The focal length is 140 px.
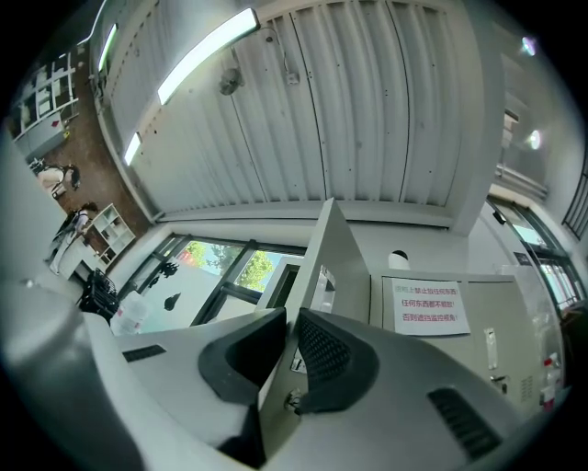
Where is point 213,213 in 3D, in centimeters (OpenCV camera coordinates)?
(-119.3, -39.4, 189.1)

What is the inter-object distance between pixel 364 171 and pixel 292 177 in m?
0.695

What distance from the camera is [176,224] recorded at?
239.7 centimetres

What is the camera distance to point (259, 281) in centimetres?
137.7

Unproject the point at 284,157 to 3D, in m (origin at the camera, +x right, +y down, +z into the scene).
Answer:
(-0.092, -0.804, 1.240)

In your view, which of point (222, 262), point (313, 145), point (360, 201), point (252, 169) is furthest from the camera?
point (222, 262)

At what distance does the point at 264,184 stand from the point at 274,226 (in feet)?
1.695

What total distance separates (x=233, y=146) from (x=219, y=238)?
54.30 inches

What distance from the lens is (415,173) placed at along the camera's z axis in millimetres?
907

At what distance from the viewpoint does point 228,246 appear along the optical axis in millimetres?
1925

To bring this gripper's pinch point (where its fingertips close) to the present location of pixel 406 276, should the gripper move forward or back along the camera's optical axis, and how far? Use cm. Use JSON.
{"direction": "forward", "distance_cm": 21.7}

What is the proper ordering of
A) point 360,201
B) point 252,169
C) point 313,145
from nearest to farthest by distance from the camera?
point 313,145, point 360,201, point 252,169

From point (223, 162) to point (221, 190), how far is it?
44.4 centimetres

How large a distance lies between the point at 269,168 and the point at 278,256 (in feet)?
3.195

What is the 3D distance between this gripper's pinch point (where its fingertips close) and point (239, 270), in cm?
154.7

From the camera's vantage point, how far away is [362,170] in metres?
1.088

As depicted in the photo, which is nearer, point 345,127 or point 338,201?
point 345,127

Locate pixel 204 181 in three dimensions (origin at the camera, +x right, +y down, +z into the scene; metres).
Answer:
(-1.326, -0.871, 1.773)

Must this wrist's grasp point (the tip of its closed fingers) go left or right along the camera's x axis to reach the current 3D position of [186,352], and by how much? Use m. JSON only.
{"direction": "left", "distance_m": 0.038}

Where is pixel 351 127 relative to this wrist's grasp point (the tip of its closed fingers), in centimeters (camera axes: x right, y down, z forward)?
(46.2, -94.7, 77.3)

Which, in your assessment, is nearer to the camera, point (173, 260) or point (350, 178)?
point (350, 178)

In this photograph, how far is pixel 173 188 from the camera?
2.140m

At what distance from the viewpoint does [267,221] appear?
5.055ft

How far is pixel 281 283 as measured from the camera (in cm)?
42.6

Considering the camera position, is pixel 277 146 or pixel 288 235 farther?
pixel 288 235

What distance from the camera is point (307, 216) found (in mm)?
1381

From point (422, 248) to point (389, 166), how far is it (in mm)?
727
